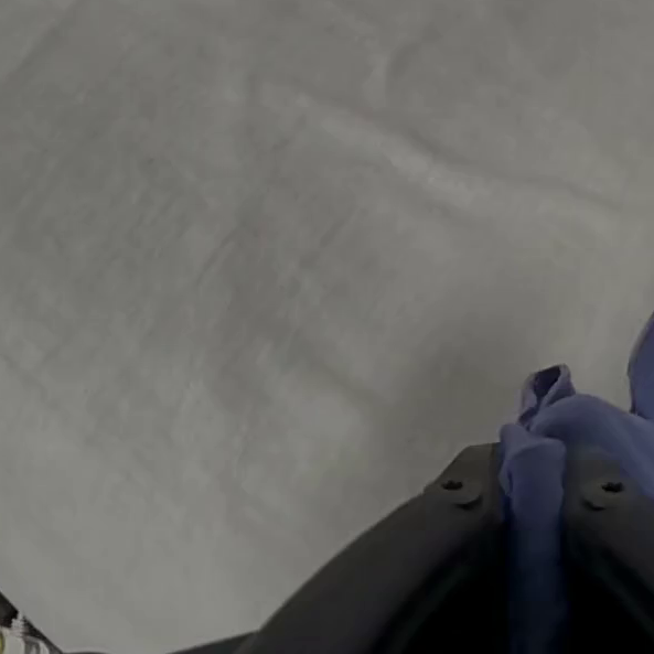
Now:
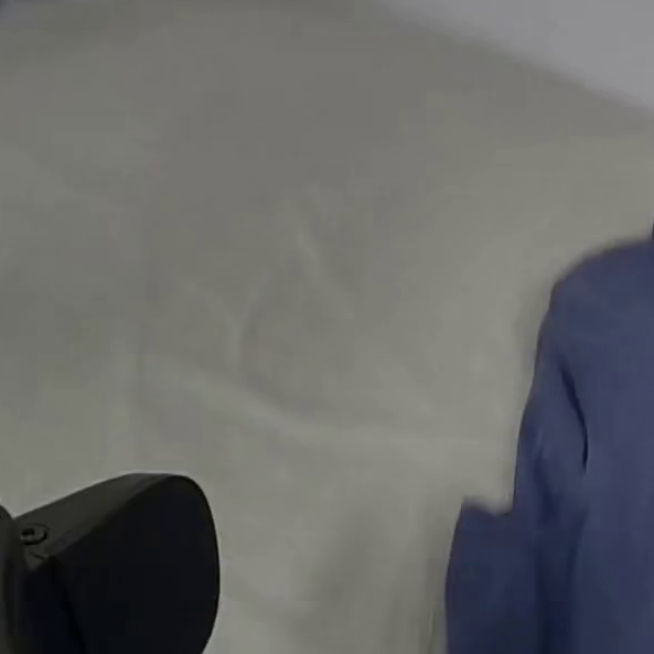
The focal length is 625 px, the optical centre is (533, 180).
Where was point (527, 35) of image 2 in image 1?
out of view
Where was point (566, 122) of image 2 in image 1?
out of view
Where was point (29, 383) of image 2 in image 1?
[103, 111]
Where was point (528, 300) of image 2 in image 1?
out of view
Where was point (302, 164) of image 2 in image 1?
out of view
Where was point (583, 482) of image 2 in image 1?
out of view
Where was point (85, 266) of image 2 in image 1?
out of view
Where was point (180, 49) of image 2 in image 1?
out of view
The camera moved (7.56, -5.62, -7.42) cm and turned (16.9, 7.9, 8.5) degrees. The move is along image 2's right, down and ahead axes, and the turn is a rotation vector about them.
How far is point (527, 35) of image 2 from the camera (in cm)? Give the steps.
Same point in image 1: out of view, so can't triangulate
Depth ≈ 126.0 cm
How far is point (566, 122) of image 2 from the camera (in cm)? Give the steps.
Same point in image 1: out of view, so can't triangulate
Depth ≈ 93.6 cm
